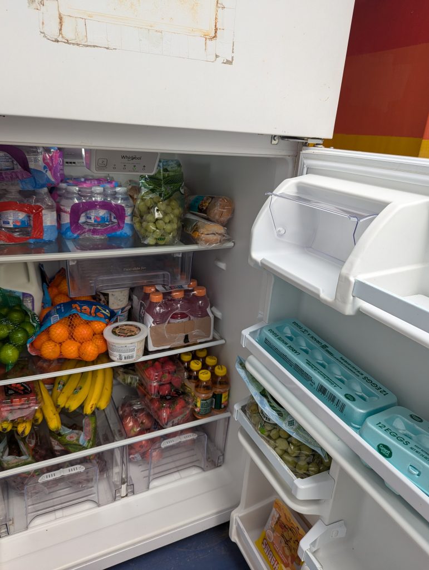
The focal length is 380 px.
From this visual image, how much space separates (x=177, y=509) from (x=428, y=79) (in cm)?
165

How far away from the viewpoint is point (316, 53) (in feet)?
2.82

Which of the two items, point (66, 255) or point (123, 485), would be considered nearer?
point (66, 255)

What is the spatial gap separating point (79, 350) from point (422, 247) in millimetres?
1083

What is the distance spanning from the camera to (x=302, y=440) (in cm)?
92

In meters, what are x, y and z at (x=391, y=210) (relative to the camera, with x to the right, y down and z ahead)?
(0.31, -0.13, 0.67)

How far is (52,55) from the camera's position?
0.66m

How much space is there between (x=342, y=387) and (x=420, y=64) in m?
0.83

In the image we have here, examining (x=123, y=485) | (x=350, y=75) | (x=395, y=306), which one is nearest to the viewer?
(x=395, y=306)

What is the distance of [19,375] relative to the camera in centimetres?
128

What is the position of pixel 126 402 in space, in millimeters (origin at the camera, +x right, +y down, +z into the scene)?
(-383, 509, 1646)

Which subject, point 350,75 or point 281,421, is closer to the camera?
point 281,421

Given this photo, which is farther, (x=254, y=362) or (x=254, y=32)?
(x=254, y=362)

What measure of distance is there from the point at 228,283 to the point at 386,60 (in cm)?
85

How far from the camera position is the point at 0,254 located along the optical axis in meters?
1.10

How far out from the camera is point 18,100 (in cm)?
66

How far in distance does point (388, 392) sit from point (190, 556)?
1127mm

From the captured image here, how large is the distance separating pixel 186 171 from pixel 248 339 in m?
0.90

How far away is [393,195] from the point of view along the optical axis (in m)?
0.72

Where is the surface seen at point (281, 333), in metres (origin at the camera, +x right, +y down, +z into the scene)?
(0.18, 0.13, 1.05)

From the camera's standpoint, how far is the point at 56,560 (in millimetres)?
1299

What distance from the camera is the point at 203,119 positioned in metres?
0.80

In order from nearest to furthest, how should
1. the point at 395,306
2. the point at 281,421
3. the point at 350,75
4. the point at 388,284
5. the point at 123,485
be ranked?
the point at 395,306, the point at 388,284, the point at 281,421, the point at 350,75, the point at 123,485
